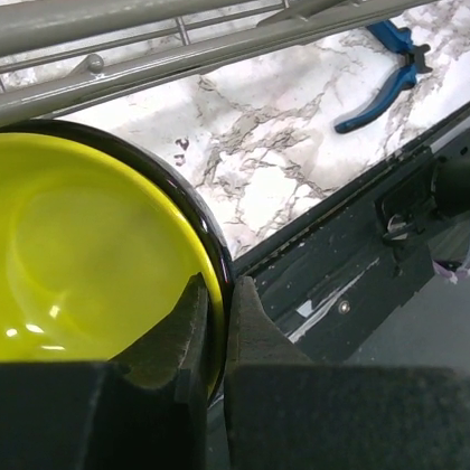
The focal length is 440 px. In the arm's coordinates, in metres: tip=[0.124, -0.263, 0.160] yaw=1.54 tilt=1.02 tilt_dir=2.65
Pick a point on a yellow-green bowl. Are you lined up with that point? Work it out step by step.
Yellow-green bowl: pixel (33, 247)
Going straight down, the gripper lands at: (92, 260)
Error right in the image ≈ -0.052 m
Error up in the image ≈ 0.013 m
Image right, in the arm's axes = (cos(yaw), sin(yaw)) = (cos(1.54), sin(1.54)) = (0.031, 1.000)
Image up, in the arm's axes = (-sin(yaw), cos(yaw)) = (-1.000, 0.031)
Move = error right × image right + error up × image up = -0.052 × (0.031, 1.000) + 0.013 × (-1.000, 0.031) = (-0.015, -0.052) m
Goal = tip + move = (0.124, -0.263) + (-0.015, -0.052) = (0.109, -0.315) m
Distance to move = √((-0.015)² + (-0.052)²) = 0.054 m
Lined up (within 0.02 m)? 0.054 ≥ 0.02, so no
